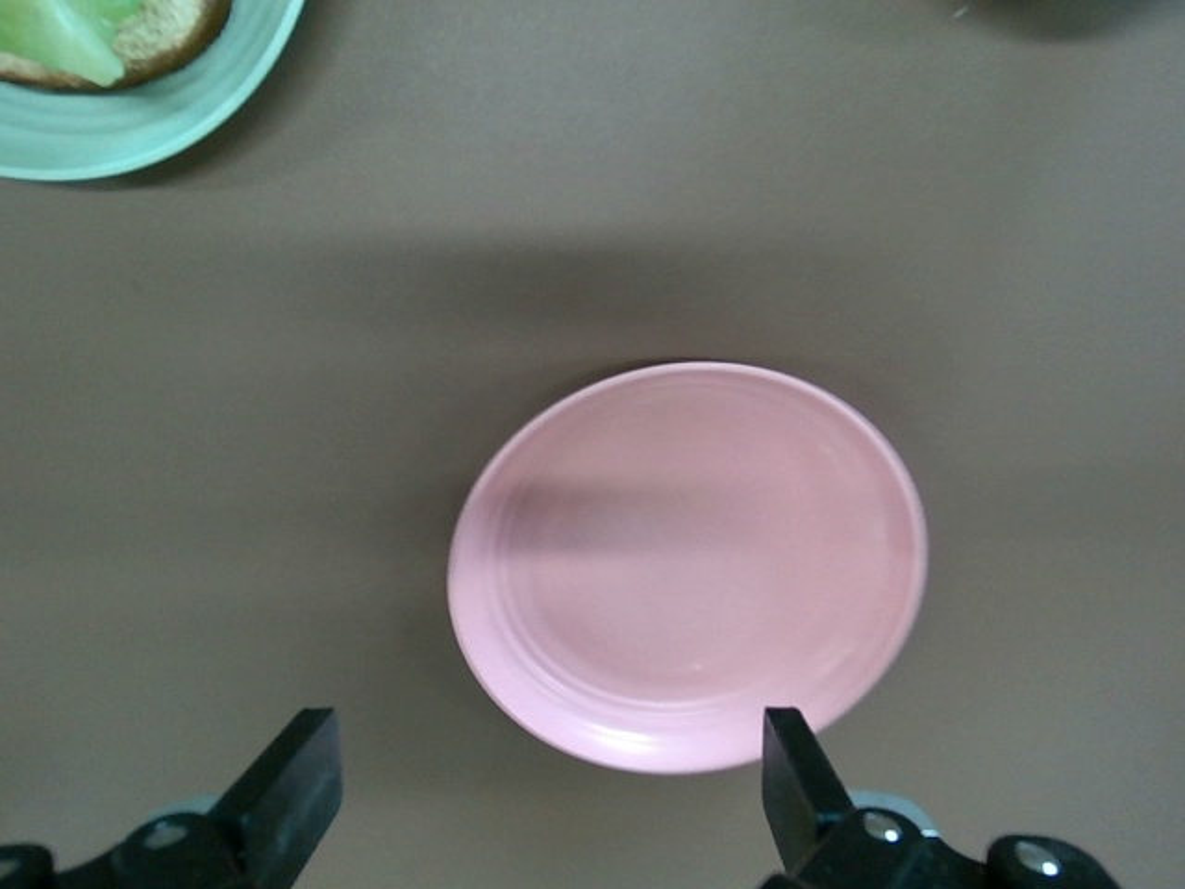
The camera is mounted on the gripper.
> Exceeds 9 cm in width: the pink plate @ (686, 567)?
yes
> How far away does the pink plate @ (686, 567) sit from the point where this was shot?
32.2 cm
